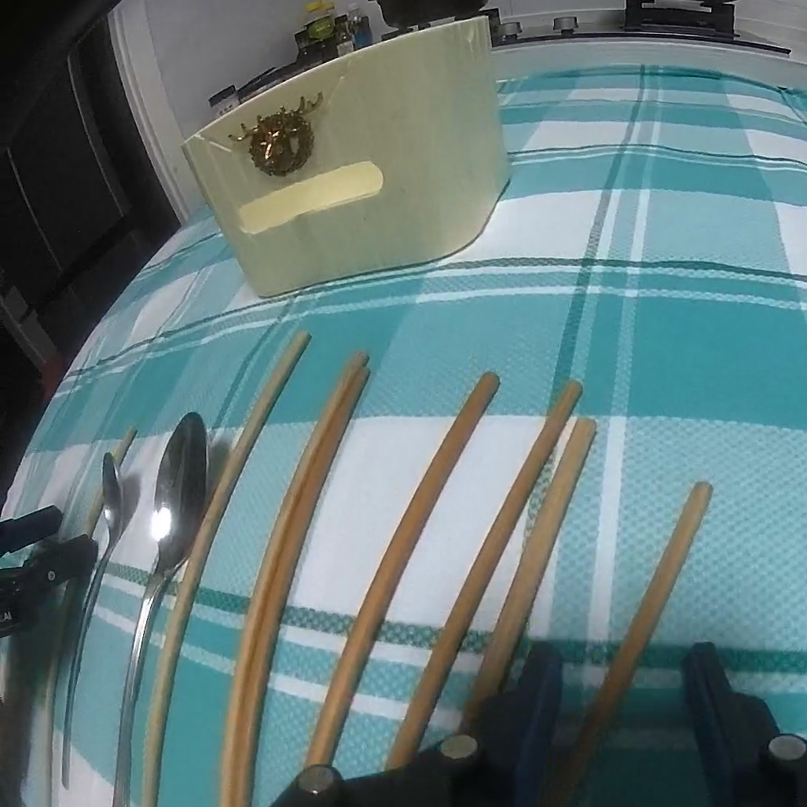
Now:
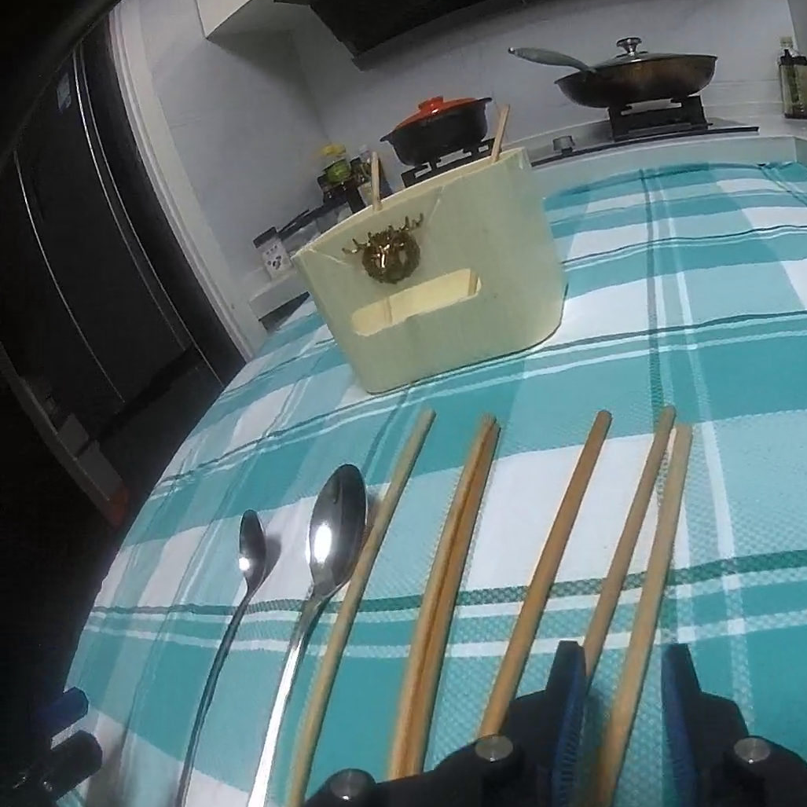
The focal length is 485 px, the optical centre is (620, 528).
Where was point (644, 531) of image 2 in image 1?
[501, 570]
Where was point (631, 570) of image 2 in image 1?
[474, 626]
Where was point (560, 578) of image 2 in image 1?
[392, 616]
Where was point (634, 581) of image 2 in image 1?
[475, 643]
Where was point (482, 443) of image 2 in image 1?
[342, 394]
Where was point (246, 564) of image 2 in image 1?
[107, 512]
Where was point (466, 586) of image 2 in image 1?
[294, 599]
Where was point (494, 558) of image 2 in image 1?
[327, 567]
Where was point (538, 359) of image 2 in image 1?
[440, 279]
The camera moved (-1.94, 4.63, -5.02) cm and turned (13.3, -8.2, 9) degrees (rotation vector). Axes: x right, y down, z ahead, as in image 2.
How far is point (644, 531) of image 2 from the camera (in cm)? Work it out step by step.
Match in image 1: (501, 570)
Lens distortion: small
With the camera's turn undone = (501, 570) rotated by (-13.3, 8.2, -9) degrees = (586, 699)
Parallax in y = 699 - 531 = 168 px
Pixels from centre = 699 - 528 = 171 px
Depth = (focal length * move down - pixels from centre * move ahead) / parallax = (485 * 4.63 - 171 * (-5.02)) / 168 = (2245.55 - (-858.42)) / 168 = 3103.97 / 168 = 18.5 cm
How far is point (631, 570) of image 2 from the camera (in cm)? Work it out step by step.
Match in image 1: (474, 626)
Lens distortion: small
With the camera's turn undone = (474, 626) rotated by (-13.3, 8.2, -9) degrees = (565, 764)
Parallax in y = 764 - 570 = 194 px
Pixels from centre = 764 - 528 = 236 px
Depth = (focal length * move down - pixels from centre * move ahead) / parallax = (485 * 4.63 - 236 * (-5.02)) / 194 = (2245.55 - (-1184.72)) / 194 = 3430.27 / 194 = 17.7 cm
